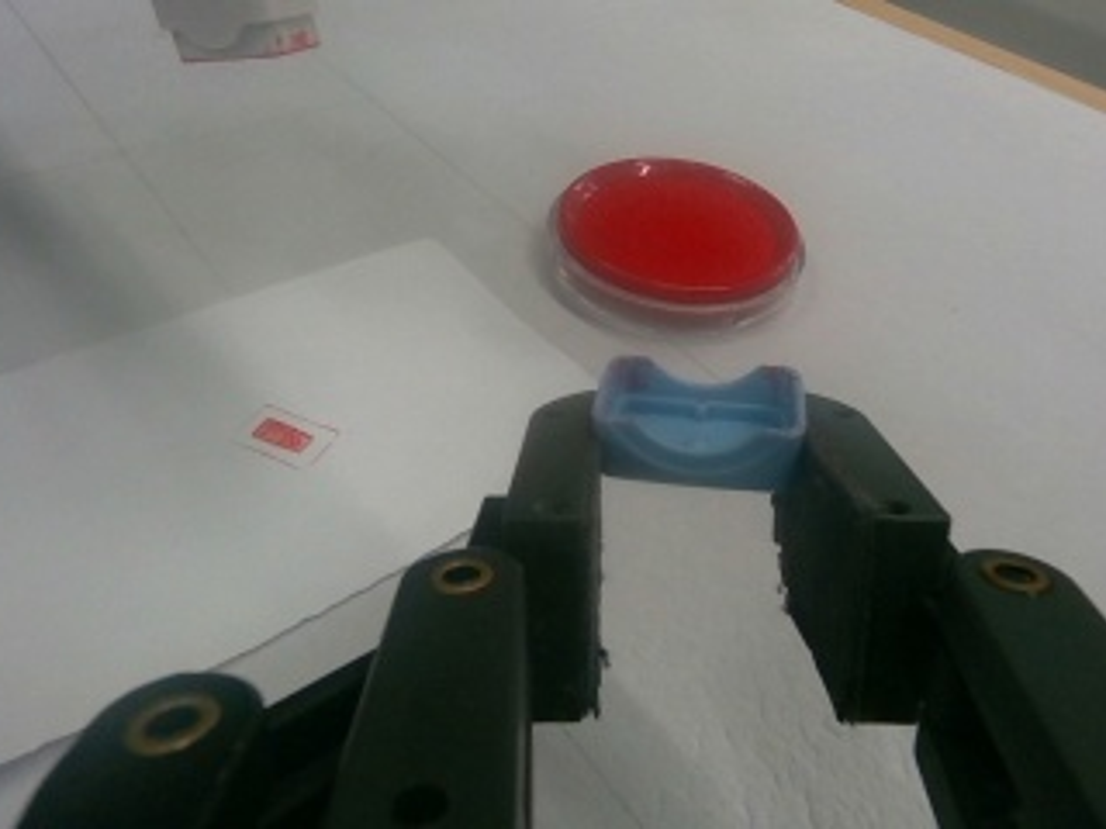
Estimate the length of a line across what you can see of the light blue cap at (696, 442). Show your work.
Physical size ≈ 1.2 cm
Opposite edges: (693, 486), (700, 386)
Size in pixels = √((700 − 693)² + (486 − 386)²) = 100 px
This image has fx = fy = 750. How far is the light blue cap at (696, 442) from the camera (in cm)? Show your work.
Depth = focal length × physical size ÷ size in pixels = 750 × 1.2 ÷ 100 = 9.0 cm
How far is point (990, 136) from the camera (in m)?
0.333
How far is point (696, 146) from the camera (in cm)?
30.0
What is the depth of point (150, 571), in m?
0.151
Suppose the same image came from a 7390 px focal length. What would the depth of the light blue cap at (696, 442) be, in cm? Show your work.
Depth = focal length × physical size ÷ size in pixels = 7390 × 1.2 ÷ 100 = 88.7 cm
